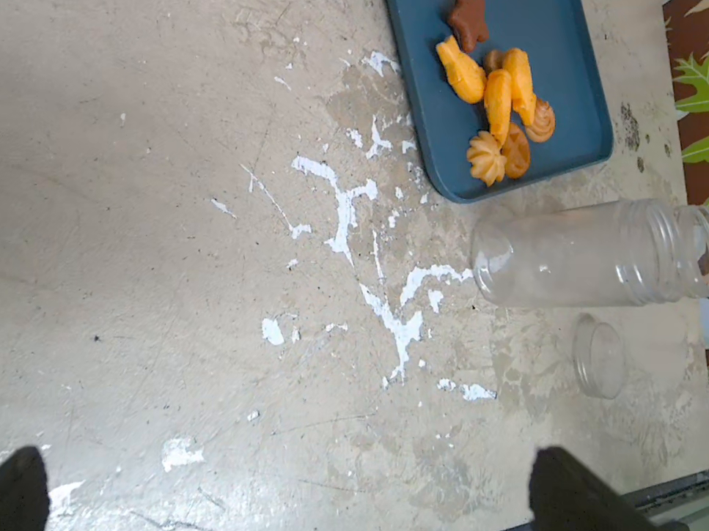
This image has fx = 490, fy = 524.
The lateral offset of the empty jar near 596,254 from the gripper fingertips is 8 in right.
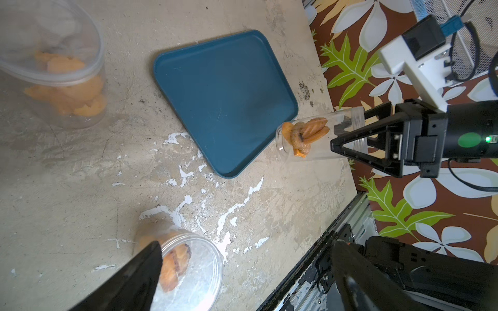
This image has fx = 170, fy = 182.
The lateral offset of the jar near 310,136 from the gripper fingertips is 4 in right.
